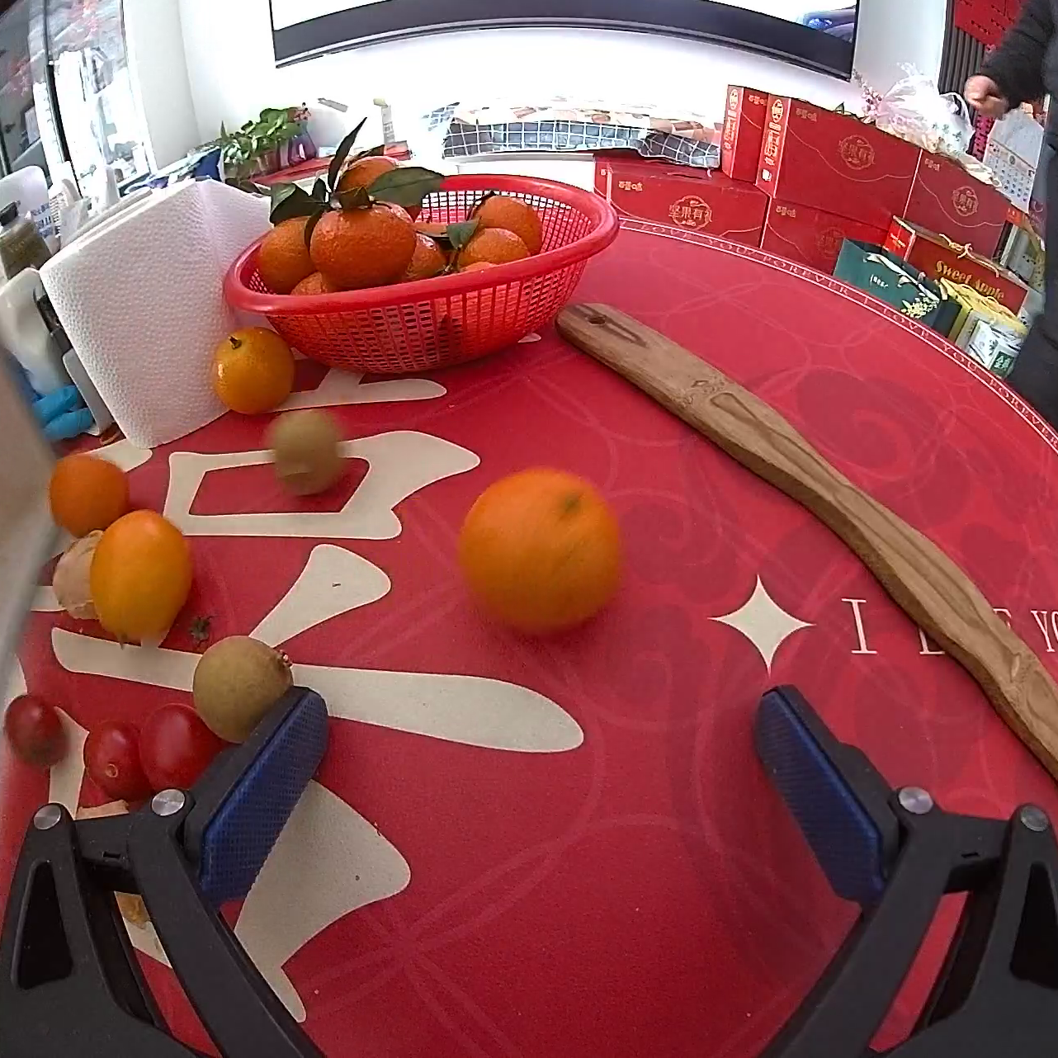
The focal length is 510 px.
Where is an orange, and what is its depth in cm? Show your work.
Pixel: (540, 541)
Opposite edges: (505, 478), (578, 624)
Size in the image = √((578 - 505)² + (624 - 478)²) = 163 px
Real size ≈ 3.6 cm
Depth = focal length × real size / size in the image = 510 × 3.6 / 163 = 11.3 cm
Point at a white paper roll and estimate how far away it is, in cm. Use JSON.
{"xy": [141, 337], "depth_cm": 13.7}
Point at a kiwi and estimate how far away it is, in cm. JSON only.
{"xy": [243, 676], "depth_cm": 9.6}
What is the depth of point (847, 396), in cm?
19.0
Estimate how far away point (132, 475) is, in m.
0.16
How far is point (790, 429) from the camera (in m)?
0.16
